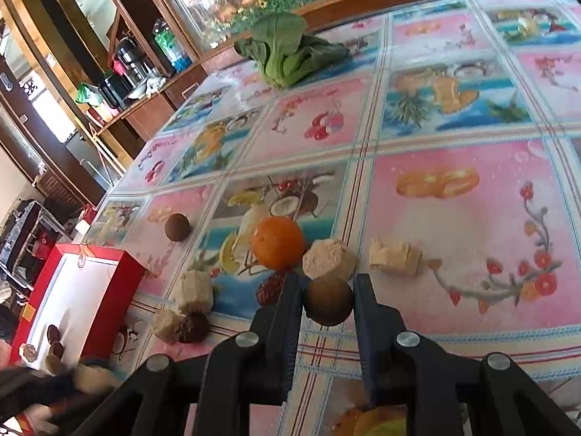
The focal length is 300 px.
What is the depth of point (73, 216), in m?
2.931
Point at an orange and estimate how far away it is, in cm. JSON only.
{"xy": [278, 242], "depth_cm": 16.9}
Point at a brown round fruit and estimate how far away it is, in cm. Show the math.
Pixel: (329, 299)
Endpoints: (329, 275), (329, 327)
Size in the image = 327 - 275 = 52 px
Real size ≈ 2.0 cm
Depth = focal length · real size / size in the image = 300 · 2.0 / 52 = 11.5 cm
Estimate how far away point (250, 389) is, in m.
0.064
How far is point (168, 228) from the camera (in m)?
0.245
